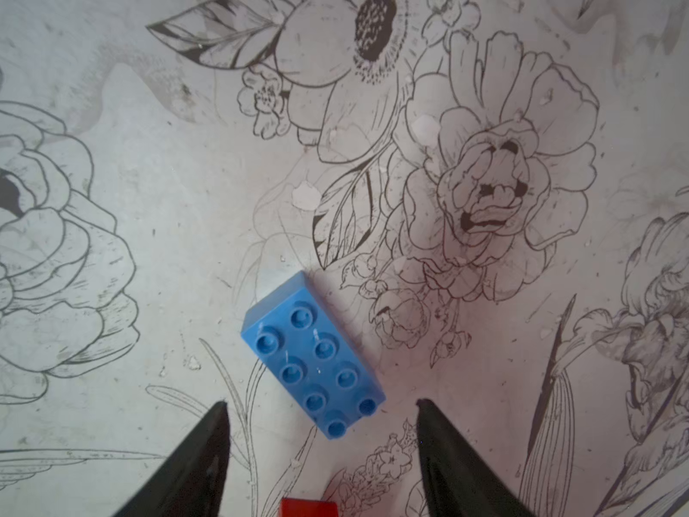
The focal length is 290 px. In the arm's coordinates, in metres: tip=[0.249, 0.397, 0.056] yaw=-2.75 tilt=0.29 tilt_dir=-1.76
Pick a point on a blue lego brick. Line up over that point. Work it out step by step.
Blue lego brick: pixel (291, 332)
Where the gripper would land: (314, 369)
Offset right in the picture: about -0.010 m
Offset up in the picture: about 0.016 m
Picture right, in the arm's axes = (cos(yaw), sin(yaw)) = (cos(-2.75), sin(-2.75)) = (-0.924, -0.382)
Picture up, in the arm's axes = (-sin(yaw), cos(yaw)) = (0.382, -0.924)
Move = offset right * picture right + offset up * picture up = -0.010 * (-0.924, -0.382) + 0.016 * (0.382, -0.924) = (0.015, -0.011) m
Target = tip + move = (0.249, 0.397) + (0.015, -0.011) = (0.264, 0.386) m
Distance to move = sqrt(0.015^2 + (-0.011)^2) = 0.019 m
Lined up before the move (within 0.02 m)? 0.019 < 0.02, so yes
